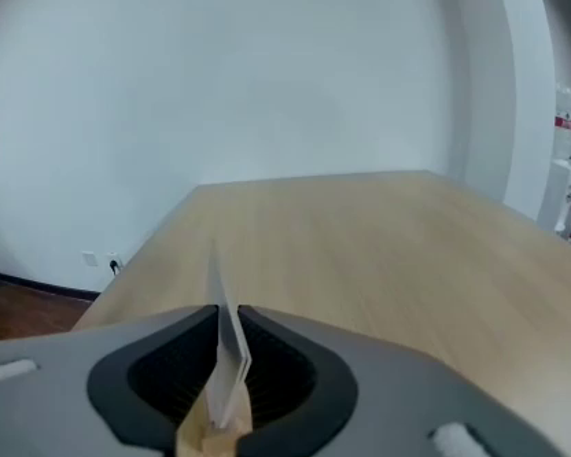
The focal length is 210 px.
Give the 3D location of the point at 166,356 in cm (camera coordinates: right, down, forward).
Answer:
(-4.2, 5.0, 6.4)

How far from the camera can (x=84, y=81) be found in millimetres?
441

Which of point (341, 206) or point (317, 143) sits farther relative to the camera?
point (317, 143)

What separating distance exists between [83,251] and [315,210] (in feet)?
4.064

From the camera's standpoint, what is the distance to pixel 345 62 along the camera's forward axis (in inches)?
24.42

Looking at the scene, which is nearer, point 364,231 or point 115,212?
point 364,231

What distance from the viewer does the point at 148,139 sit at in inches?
24.42

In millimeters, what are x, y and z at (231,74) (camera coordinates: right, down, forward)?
(-158, -523, 576)

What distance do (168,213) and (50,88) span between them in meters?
0.823

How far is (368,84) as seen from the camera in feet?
2.197

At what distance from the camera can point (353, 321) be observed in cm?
24.7

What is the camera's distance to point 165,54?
49.0cm

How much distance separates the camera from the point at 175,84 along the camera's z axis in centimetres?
55.0

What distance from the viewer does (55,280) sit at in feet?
2.907

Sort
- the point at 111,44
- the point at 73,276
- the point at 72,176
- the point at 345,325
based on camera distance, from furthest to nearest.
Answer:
the point at 73,276 → the point at 72,176 → the point at 111,44 → the point at 345,325

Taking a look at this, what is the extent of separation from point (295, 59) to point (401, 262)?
26.98 inches

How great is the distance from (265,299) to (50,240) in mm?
1423

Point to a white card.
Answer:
(228, 353)
